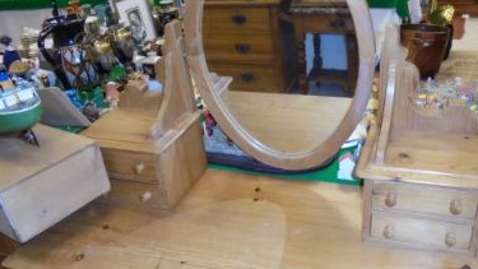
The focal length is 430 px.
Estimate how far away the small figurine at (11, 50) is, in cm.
123.0
